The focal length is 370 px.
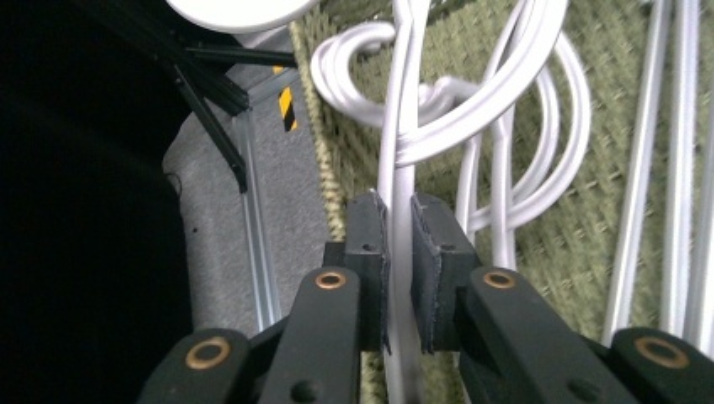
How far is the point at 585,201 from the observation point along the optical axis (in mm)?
211

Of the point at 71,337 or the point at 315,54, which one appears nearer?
the point at 315,54

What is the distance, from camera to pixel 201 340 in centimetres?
6.0

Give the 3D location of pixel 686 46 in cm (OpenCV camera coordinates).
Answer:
(18.3, -8.7, 20.2)

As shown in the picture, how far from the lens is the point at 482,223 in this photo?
0.586ft

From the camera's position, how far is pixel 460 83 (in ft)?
0.580

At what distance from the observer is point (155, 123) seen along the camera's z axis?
3.983 feet

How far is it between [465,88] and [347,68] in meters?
0.058

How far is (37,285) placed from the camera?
2.454 ft

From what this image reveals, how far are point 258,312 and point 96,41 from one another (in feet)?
2.792

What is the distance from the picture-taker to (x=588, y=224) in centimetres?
20.6

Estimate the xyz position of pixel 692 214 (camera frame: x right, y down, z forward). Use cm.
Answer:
(17.3, 0.6, 18.7)

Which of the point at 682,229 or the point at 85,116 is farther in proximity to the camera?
the point at 85,116

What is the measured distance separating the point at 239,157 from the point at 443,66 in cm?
103.8

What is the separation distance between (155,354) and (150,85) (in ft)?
2.599

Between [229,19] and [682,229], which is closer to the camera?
[229,19]

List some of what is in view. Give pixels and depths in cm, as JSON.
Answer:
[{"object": "aluminium rail", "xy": [253, 244], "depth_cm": 111.0}, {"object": "basket weave", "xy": [590, 219], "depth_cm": 20.7}]

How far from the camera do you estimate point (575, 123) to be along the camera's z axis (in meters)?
0.185
